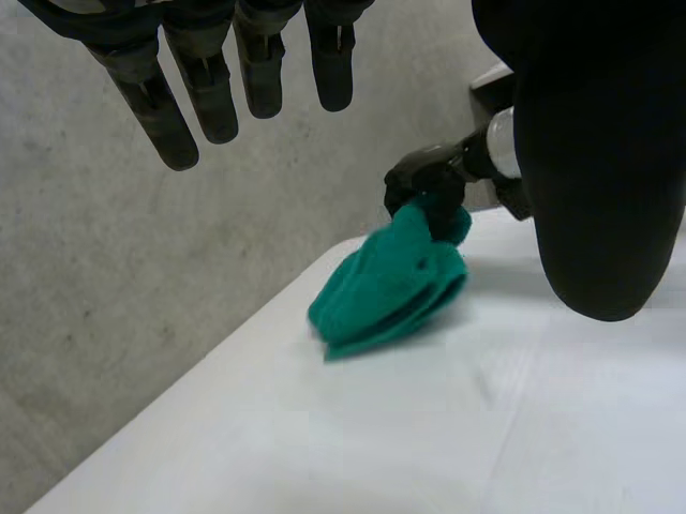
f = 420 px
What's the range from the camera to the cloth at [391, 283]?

0.490 m

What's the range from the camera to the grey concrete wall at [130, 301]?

0.645 m

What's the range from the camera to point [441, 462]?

0.317 m

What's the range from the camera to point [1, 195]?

0.543 m

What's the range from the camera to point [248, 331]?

0.734 m

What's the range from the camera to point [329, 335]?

0.523 m

